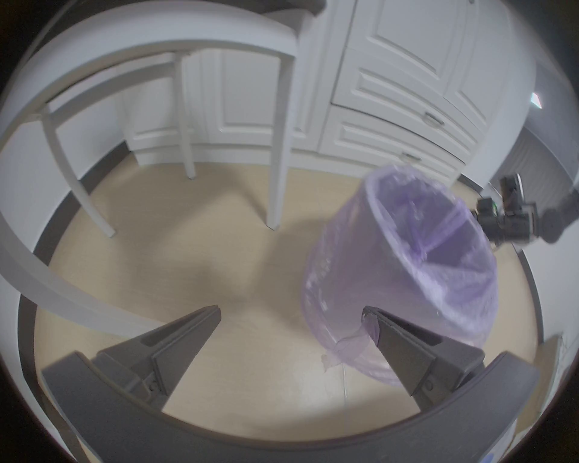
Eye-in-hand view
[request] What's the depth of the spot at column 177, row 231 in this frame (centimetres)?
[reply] 35.3 cm
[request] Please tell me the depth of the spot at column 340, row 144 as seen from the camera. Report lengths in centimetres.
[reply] 50.3 cm
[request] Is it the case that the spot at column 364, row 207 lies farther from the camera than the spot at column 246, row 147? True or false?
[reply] false
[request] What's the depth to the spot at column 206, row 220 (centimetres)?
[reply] 38.7 cm
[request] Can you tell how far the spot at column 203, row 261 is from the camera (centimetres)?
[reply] 32.0 cm
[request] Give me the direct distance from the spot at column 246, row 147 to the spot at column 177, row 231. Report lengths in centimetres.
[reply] 37.7 cm
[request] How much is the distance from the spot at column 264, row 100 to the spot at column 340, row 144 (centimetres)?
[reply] 29.8 cm
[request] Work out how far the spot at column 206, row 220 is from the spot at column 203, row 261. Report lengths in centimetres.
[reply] 12.1 cm
